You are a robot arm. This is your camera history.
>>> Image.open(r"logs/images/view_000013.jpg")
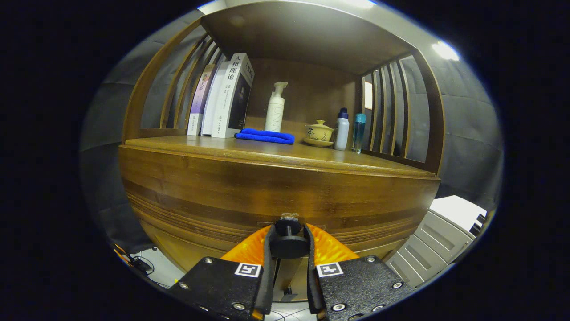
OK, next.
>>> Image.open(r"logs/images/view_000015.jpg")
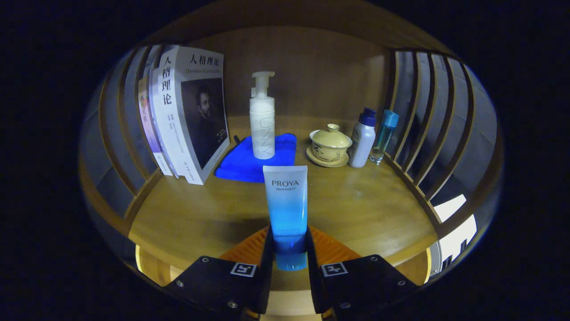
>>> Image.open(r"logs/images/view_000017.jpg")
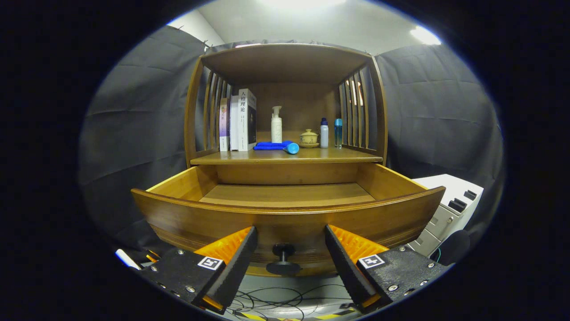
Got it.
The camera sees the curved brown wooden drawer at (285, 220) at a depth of 0.14 metres.
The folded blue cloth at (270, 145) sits 0.54 metres from the camera.
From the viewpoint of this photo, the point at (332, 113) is 0.66 metres away.
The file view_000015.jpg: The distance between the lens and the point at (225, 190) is 0.22 metres.
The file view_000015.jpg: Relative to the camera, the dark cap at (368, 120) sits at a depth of 0.22 metres.
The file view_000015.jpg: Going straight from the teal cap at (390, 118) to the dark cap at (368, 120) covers 0.07 metres.
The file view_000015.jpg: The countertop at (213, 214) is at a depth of 0.18 metres.
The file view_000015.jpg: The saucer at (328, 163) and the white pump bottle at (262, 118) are 0.15 metres apart.
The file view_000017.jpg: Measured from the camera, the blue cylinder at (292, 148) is 0.42 metres away.
